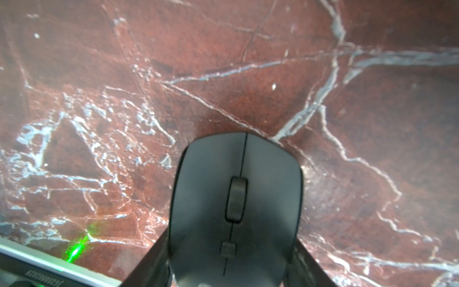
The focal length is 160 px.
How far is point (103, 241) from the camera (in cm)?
12.7
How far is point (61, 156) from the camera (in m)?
0.101
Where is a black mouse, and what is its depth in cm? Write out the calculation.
Location: (236, 203)
Edge pixels: (171, 207), (299, 213)
Apparent size = sqrt((299 - 171)**2 + (213 - 207)**2) = 128 px
Physical size ~ 5.5 cm
Distance = focal length * physical size / apparent size = 160 * 5.5 / 128 = 6.9 cm
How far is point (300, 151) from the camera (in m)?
0.077
